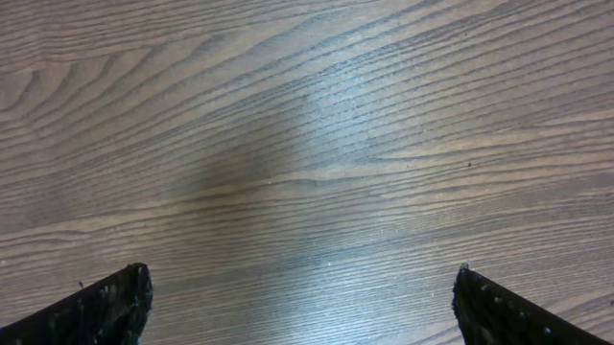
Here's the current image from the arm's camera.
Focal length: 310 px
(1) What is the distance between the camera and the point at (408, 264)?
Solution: 27.3 centimeters
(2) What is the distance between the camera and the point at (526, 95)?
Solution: 25.8 centimeters
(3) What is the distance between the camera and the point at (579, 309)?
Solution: 28.5 centimeters
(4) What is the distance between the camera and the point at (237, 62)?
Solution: 24.7 centimeters
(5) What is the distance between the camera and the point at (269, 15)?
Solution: 24.3 centimeters
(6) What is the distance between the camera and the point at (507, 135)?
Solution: 26.2 centimeters
